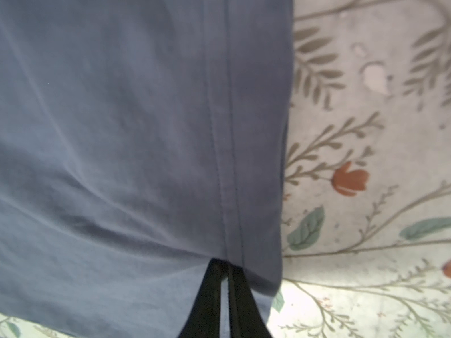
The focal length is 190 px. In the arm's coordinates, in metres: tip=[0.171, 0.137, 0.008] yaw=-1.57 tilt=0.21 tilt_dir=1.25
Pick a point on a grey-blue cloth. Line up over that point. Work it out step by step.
Grey-blue cloth: at (122, 100)
Where the gripper would land: (227, 267)
Gap right in the image ≈ -0.035 m
Gap up in the image ≈ 0.077 m
Image right, in the arm's axes = (cos(yaw), sin(yaw)) = (cos(-1.57), sin(-1.57)) = (0.001, -1.000)
Image up, in the arm's axes = (-sin(yaw), cos(yaw)) = (1.000, 0.001)
Move = gap right · image right + gap up · image up = -0.035 · (0.001, -1.000) + 0.077 · (1.000, 0.001) = (0.077, 0.035) m
New position = tip + move = (0.171, 0.137) + (0.077, 0.035) = (0.248, 0.172) m
Length of the move = √(0.077² + 0.035²) = 0.085 m
Already lined up (within 0.02 m)? 0.085 ≥ 0.02, so no
